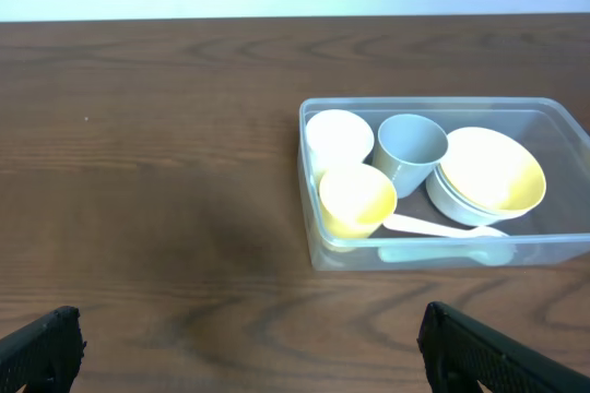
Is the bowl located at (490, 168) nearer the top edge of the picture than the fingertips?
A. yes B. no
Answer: A
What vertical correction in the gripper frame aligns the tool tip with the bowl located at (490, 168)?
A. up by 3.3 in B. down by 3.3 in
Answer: B
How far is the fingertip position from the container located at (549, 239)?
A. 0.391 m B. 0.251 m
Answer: A
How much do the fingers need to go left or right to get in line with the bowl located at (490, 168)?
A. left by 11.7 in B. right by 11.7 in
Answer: B
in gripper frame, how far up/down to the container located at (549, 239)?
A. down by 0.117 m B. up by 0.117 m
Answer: A
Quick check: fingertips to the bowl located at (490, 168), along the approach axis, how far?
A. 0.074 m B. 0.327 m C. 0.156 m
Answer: B
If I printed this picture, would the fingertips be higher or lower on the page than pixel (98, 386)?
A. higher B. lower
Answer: A
